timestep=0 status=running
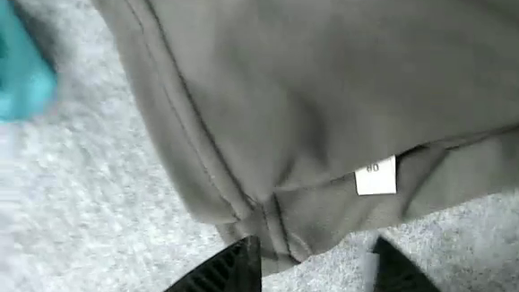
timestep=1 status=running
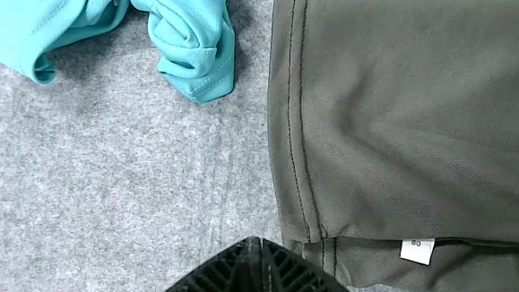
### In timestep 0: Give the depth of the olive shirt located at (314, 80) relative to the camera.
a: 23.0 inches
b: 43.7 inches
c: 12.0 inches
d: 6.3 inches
d

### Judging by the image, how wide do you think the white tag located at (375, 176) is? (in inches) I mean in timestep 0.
0.7 inches

